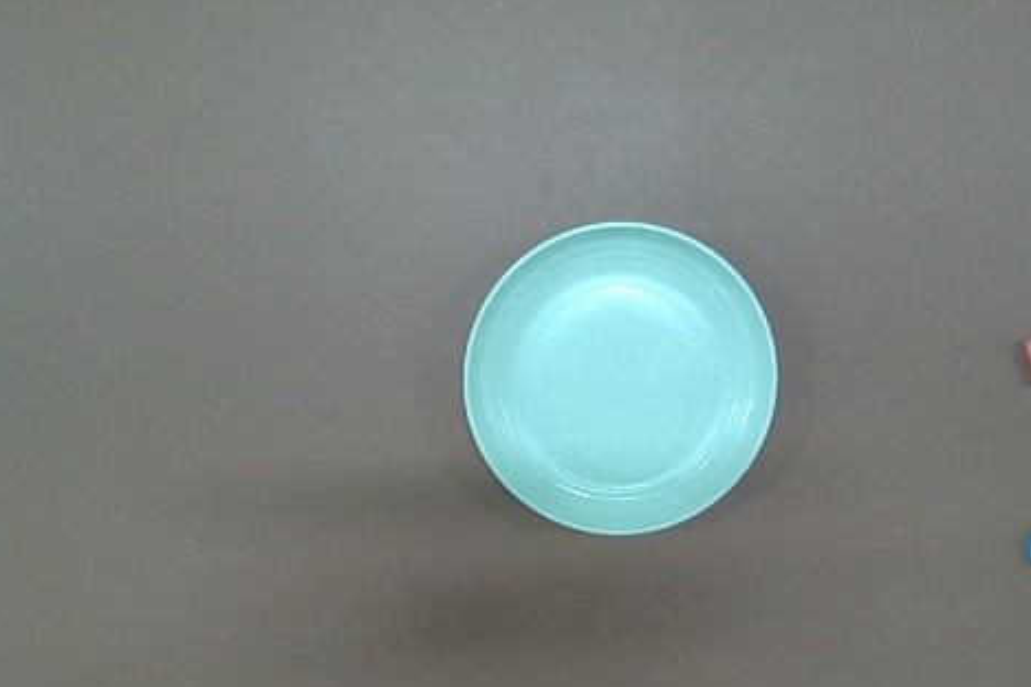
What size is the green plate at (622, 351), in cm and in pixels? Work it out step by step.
Physical span ≈ 19.5 cm
Edges: (465, 378), (776, 378)
Span in the image = 776 - 465 = 311 px
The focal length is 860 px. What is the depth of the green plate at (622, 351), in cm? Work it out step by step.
Distance from the camera = focal length · physical span / span in the image = 860 · 19.5 / 311 = 53.9 cm
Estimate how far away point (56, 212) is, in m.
0.535
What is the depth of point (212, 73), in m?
0.520
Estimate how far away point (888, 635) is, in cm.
60.1
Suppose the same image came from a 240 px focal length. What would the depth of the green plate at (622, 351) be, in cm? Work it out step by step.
Distance from the camera = focal length · physical span / span in the image = 240 · 19.5 / 311 = 15.0 cm
